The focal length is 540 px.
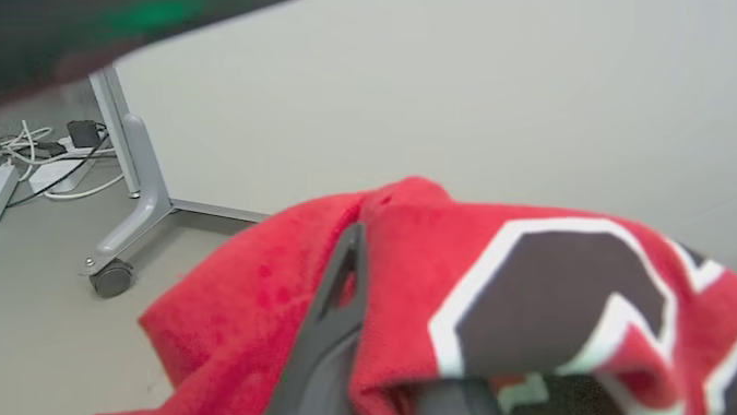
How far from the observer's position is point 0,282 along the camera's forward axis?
0.951m

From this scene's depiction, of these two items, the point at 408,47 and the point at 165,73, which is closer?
the point at 408,47

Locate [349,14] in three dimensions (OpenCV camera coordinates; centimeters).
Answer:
(-2.4, -24.0, 66.6)

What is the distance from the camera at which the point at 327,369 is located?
2.56 inches

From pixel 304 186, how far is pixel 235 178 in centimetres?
13.1

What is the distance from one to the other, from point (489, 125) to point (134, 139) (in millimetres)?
600

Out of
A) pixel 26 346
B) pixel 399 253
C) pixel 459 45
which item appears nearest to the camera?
pixel 399 253

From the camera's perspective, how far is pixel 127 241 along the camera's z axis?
905mm

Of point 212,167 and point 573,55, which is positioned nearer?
point 573,55

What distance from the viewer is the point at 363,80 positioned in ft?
2.332

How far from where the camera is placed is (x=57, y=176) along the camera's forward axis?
48.65 inches

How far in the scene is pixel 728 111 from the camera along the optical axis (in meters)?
0.569

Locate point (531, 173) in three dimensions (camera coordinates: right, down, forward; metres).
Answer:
(0.215, -0.045, 0.698)

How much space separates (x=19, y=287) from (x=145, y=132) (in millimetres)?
352

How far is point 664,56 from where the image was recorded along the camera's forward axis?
562 mm

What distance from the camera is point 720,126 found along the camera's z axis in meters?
0.580

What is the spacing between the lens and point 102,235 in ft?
3.425

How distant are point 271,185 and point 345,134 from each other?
0.588ft

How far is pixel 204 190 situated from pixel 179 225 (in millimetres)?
147

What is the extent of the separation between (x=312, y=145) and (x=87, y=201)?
2.073ft

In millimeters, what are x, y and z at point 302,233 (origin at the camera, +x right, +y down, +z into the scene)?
(-13, 5, 103)

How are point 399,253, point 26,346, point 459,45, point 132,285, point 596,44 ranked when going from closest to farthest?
1. point 399,253
2. point 596,44
3. point 459,45
4. point 26,346
5. point 132,285

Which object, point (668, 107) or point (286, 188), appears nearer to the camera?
point (668, 107)
